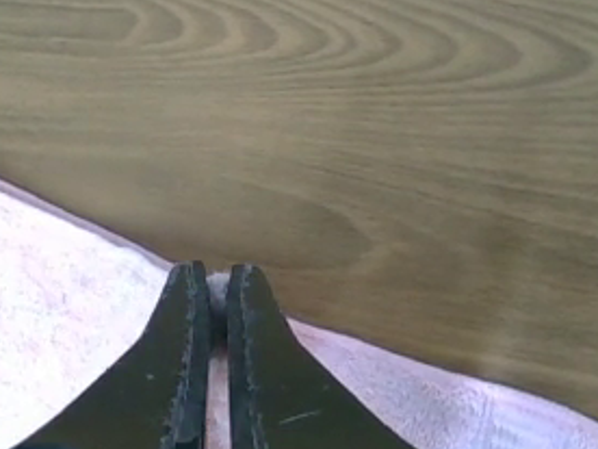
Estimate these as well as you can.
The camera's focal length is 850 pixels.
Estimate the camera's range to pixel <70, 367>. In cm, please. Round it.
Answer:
33 centimetres
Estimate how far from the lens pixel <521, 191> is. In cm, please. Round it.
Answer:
27 centimetres
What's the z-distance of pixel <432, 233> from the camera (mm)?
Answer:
277 millimetres
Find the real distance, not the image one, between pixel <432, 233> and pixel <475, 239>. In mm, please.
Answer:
14 millimetres
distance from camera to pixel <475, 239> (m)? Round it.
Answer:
0.27 metres
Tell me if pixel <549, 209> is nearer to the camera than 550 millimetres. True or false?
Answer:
true
